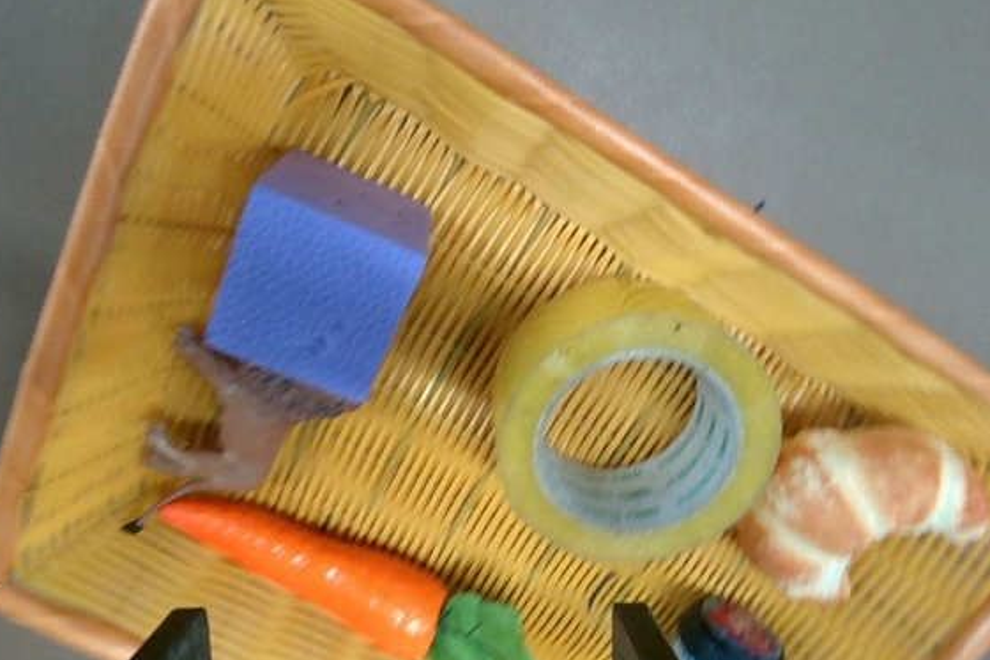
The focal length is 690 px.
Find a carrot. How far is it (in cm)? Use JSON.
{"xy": [310, 572], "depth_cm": 31.7}
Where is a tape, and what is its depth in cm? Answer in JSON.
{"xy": [639, 420], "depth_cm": 31.7}
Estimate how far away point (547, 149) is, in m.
0.23
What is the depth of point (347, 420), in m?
0.32
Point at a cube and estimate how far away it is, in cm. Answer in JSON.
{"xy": [319, 275], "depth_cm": 22.3}
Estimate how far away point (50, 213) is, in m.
0.28
